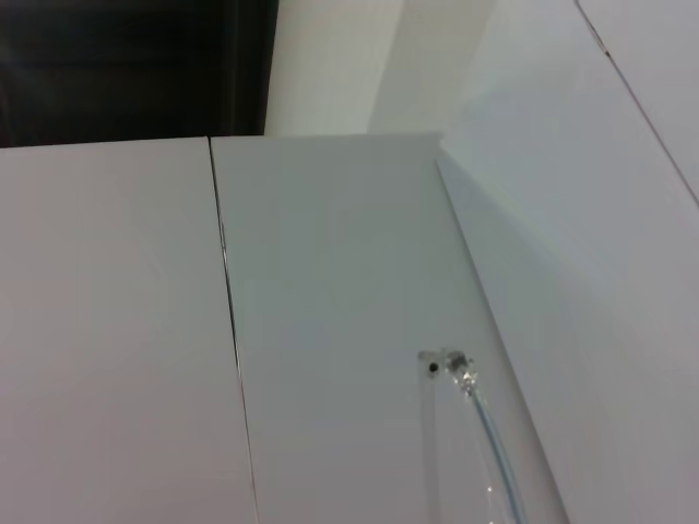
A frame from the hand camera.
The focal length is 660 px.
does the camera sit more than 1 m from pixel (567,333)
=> no
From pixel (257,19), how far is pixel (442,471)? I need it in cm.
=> around 203.2 cm
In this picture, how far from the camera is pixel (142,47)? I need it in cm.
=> around 261.2 cm
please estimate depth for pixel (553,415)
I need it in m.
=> around 0.806 m
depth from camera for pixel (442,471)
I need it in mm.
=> around 812 mm
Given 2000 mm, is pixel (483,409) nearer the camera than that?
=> yes
